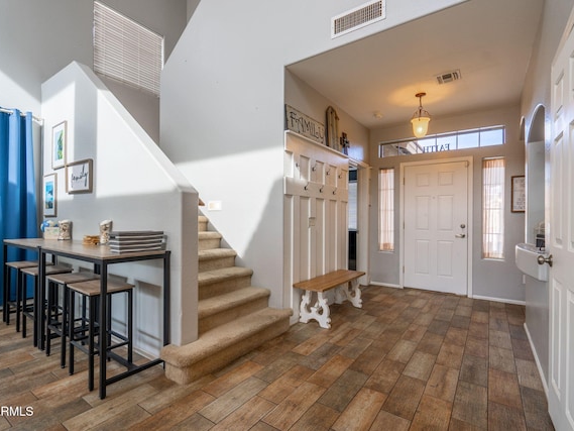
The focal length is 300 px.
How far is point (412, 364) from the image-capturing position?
7.89 ft

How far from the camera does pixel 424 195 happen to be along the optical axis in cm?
491

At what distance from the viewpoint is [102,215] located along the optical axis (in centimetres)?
288

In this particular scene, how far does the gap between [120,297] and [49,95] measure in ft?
10.0

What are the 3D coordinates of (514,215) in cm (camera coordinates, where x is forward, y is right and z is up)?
(422, 316, 0)

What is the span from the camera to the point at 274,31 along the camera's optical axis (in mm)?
3276

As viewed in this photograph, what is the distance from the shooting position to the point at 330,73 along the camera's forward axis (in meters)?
3.35

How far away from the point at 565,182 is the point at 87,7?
611 cm

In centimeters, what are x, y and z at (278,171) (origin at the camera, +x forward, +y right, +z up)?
(320, -9, 47)

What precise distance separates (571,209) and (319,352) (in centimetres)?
199

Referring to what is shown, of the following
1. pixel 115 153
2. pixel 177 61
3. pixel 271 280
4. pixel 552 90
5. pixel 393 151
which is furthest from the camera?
pixel 393 151

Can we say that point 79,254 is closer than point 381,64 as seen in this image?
Yes

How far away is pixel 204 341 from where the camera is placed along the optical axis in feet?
7.54

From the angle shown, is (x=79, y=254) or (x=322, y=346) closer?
(x=79, y=254)

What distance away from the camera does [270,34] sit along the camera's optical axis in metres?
3.30

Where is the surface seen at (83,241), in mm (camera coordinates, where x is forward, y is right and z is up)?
(2777, -1898, -244)

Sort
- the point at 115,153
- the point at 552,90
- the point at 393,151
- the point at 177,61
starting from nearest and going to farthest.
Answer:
the point at 552,90 → the point at 115,153 → the point at 177,61 → the point at 393,151

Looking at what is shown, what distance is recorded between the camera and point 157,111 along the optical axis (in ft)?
18.0

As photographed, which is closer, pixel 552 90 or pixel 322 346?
pixel 552 90

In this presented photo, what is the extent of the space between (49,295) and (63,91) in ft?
8.42

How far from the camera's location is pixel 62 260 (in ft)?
10.9

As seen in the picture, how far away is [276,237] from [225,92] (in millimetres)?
1898

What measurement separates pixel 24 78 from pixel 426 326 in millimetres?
5785
